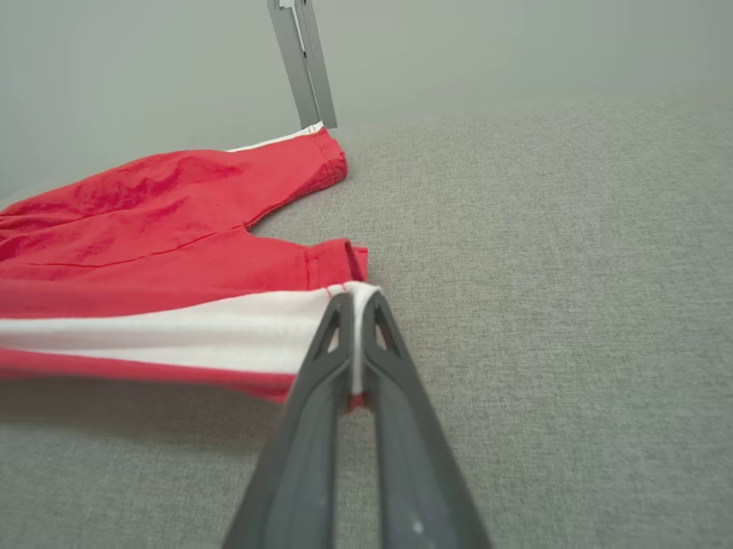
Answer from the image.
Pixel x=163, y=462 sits 16 centimetres from the camera.
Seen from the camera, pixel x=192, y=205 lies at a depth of 29 centimetres.
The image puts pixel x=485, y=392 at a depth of 16 centimetres.
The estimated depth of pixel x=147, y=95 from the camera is 74 centimetres.
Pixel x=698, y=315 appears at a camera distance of 17 centimetres.
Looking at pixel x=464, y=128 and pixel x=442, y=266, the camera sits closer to pixel x=442, y=266.
